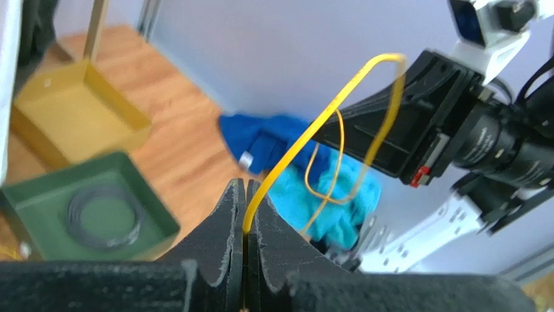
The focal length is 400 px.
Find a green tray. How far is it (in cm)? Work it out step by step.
Position in the image: (35, 199)
Endpoints: (20, 240), (158, 198)
Span in pixels = sqrt((158 - 20)^2 + (240 - 198)^2) = 144 px
Real span: about 20.6 cm
Depth = focal length * real span / span in pixels = 400 * 20.6 / 144 = 57.2 cm
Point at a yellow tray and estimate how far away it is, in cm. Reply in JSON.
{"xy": [75, 120], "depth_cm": 74.9}
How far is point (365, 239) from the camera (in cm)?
84.3
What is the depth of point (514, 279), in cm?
75.2
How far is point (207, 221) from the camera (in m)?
0.101
